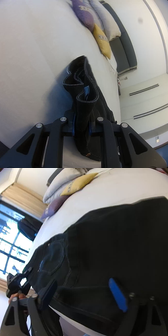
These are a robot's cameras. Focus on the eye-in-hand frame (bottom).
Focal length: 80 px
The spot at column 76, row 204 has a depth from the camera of 0.441 m.
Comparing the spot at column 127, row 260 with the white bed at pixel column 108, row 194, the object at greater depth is the white bed at pixel column 108, row 194.
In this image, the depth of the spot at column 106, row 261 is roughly 0.118 m.
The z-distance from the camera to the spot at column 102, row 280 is 0.110 m.
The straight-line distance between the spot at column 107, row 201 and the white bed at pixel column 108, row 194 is 0.070 m.
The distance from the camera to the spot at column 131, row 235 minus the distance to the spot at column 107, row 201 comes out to -0.131 m.
